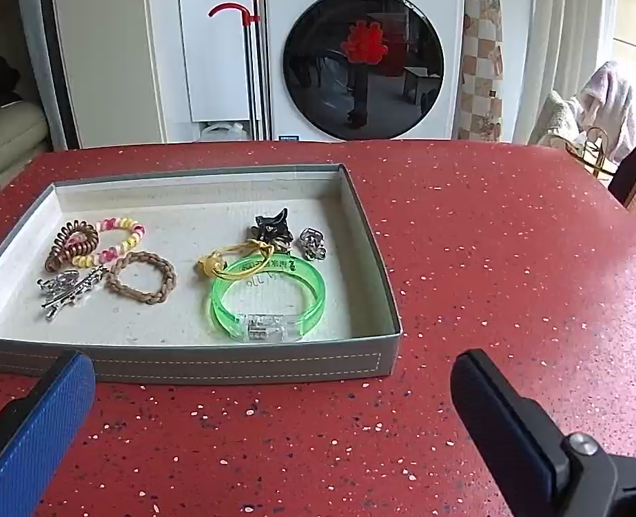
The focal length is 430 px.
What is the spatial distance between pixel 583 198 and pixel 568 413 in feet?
0.992

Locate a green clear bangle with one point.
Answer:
(269, 298)

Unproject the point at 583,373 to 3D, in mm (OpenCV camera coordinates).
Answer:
(178, 78, 235)

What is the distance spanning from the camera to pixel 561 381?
232mm

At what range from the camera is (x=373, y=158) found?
476 millimetres

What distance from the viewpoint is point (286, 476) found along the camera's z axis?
19.0 centimetres

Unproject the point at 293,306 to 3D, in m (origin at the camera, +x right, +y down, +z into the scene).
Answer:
(-0.016, 0.032, 0.281)

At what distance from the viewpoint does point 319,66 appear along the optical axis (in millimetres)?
1172

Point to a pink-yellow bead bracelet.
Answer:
(125,236)

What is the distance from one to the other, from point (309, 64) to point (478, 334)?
1.103 m

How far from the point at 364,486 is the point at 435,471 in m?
0.037

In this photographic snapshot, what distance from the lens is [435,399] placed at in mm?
228

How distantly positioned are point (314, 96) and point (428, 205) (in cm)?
95.0

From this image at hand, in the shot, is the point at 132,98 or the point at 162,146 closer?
the point at 162,146

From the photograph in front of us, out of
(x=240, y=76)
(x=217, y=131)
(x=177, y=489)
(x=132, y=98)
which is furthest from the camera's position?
(x=217, y=131)

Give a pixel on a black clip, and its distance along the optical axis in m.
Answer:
[271,227], 0.325 m

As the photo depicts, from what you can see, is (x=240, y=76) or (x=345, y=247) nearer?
(x=345, y=247)

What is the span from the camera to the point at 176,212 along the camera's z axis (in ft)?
1.216

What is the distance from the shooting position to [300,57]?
115.3 cm

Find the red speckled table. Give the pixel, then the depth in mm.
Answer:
(318, 487), 185 mm

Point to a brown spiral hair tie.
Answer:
(71,244)

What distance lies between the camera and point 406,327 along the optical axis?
10.69 inches

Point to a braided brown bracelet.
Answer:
(143,277)
